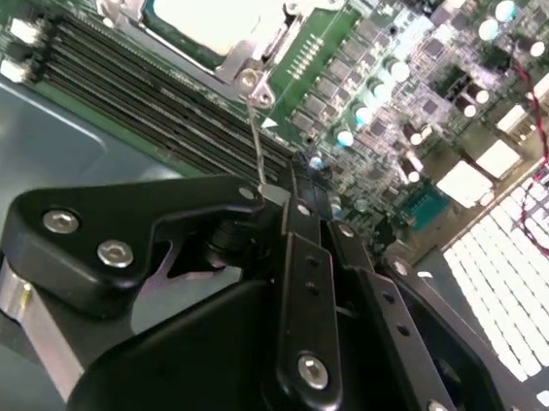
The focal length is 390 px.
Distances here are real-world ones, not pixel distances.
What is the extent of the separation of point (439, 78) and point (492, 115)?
3.3 cm

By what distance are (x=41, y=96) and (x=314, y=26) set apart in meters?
0.142

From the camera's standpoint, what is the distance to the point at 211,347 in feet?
0.218

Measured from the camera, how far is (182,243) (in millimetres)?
99

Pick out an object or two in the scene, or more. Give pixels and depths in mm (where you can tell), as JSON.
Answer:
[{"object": "thin wire locking lever", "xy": [257, 142]}, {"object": "cpu cover", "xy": [256, 37], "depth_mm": 176}]

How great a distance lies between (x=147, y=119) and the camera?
0.202 metres

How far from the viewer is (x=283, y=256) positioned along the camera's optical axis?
0.090 meters

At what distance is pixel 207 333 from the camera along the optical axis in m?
0.069

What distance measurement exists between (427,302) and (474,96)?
0.124 meters

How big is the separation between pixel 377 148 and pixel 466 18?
2.83 inches

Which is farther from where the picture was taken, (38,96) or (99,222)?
(38,96)

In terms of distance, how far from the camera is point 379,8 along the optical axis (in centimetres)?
17.4

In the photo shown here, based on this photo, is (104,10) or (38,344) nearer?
(38,344)

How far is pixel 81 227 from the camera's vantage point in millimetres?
73

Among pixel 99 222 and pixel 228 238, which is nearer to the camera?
pixel 99 222

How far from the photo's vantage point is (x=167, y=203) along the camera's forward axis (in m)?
0.091

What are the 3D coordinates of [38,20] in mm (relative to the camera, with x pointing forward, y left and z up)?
(167, 103, 81)

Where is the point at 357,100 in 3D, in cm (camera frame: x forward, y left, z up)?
(19.6, -4.2, 5.3)
